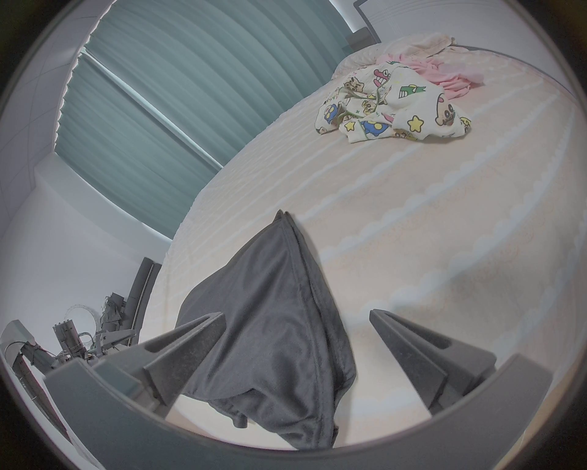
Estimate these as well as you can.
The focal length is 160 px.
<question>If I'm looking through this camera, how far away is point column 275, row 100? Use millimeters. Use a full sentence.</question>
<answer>The depth of point column 275, row 100 is 1134 mm.</answer>
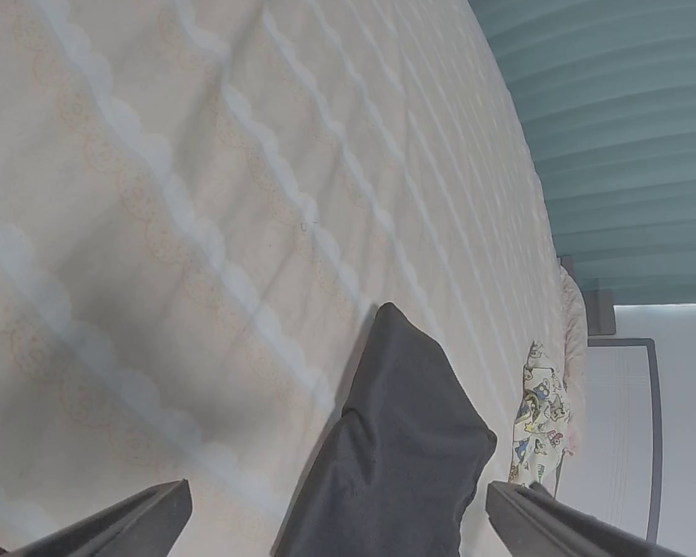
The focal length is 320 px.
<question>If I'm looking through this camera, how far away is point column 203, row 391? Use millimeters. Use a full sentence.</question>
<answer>The depth of point column 203, row 391 is 143 mm.</answer>
